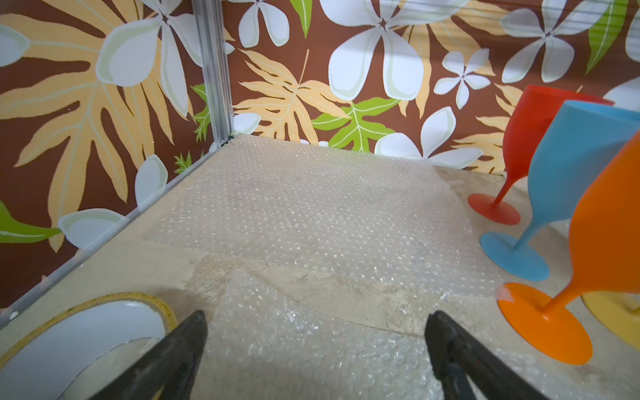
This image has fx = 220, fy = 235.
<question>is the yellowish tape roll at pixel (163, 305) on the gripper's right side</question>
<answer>No</answer>
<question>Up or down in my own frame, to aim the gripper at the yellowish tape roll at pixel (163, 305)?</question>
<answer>Down</answer>
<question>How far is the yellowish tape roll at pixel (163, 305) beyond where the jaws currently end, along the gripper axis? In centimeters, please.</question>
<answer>Approximately 3.8 cm</answer>
